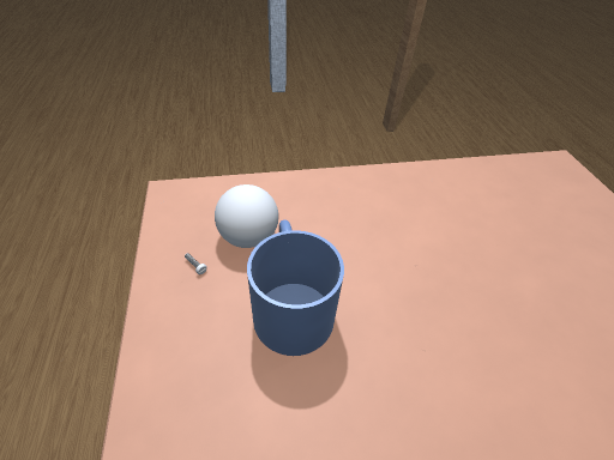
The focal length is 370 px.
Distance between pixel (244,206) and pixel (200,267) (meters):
0.076
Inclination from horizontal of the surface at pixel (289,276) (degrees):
90
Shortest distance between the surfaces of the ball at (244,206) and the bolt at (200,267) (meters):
0.032
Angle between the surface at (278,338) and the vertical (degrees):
0
